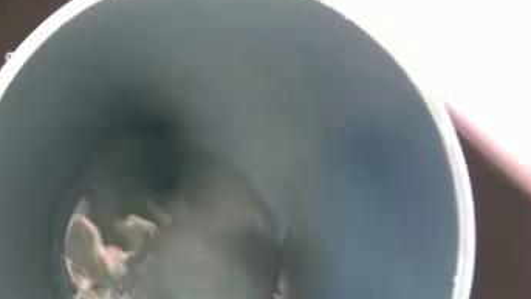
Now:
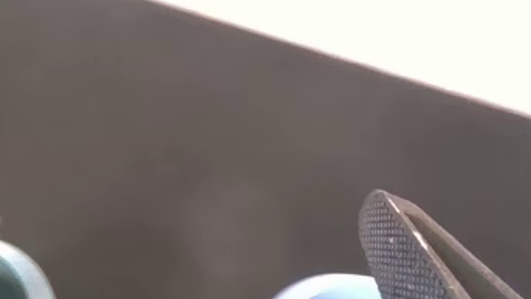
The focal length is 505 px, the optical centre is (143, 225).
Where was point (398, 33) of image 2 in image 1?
[397, 35]
